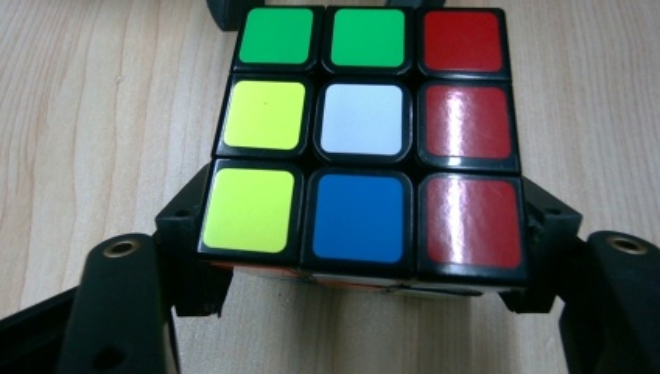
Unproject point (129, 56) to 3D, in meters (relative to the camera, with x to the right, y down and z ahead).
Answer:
(-0.087, -0.056, 0.145)

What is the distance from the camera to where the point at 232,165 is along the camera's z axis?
62mm

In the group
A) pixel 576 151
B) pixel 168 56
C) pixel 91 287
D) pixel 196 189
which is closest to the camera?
pixel 91 287

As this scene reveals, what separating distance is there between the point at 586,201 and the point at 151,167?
0.153 m

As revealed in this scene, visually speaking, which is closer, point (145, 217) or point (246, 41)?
point (246, 41)

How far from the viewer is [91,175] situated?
0.128 metres

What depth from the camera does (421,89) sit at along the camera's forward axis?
6.3 cm

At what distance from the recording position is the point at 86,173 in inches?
5.04

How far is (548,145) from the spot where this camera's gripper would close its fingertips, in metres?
0.069

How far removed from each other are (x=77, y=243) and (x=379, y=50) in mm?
122

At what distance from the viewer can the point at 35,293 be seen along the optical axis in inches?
4.50

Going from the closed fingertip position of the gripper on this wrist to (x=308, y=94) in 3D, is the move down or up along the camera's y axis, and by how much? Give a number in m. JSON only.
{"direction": "up", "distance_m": 0.020}

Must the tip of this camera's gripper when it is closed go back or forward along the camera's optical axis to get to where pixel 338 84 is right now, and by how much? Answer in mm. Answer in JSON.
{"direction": "back", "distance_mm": 47}

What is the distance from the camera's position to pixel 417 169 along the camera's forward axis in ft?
0.199

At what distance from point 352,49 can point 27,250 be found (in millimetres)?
134

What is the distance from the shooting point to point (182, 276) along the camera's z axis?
7.0cm

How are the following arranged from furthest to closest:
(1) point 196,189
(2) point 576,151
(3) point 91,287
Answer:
(2) point 576,151 → (1) point 196,189 → (3) point 91,287

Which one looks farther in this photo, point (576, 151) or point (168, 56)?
point (168, 56)

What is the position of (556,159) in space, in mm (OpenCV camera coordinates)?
(78, -10, 116)

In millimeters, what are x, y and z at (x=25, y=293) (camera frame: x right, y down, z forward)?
(-104, 36, 114)

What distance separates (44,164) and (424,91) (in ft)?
0.479

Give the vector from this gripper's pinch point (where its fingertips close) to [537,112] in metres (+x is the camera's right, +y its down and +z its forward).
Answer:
(0.066, -0.029, 0.011)

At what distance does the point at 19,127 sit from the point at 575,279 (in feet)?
0.635

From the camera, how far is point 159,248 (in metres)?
0.067

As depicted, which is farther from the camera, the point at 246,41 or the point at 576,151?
the point at 576,151

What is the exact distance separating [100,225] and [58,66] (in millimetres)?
80

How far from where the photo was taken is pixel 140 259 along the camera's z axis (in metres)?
0.061
